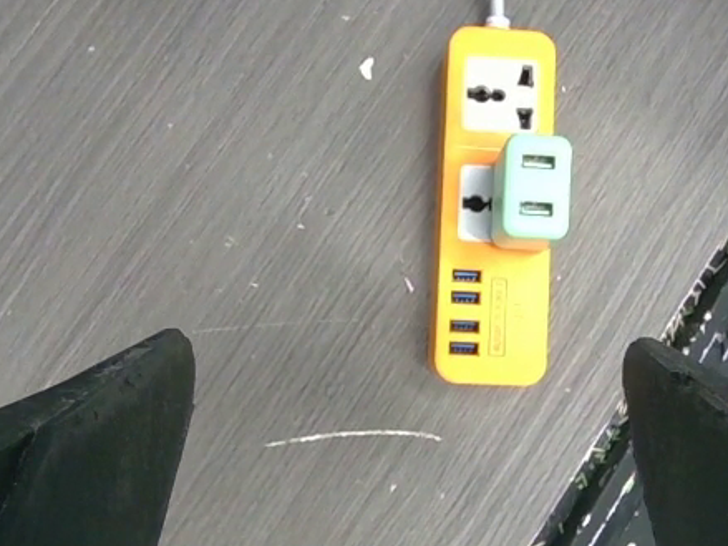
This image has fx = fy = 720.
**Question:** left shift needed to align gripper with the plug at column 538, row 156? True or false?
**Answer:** False.

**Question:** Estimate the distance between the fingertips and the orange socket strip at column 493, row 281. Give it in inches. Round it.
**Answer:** From the end effector fingertips to the orange socket strip at column 493, row 281 it is 6 inches.

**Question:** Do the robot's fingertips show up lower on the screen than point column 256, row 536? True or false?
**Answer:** False.

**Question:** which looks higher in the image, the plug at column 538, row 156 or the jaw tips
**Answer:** The plug at column 538, row 156 is higher in the image.

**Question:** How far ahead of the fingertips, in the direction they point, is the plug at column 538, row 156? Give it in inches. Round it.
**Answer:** The gripper's remaining advance to be level with the plug at column 538, row 156 is 5 inches.

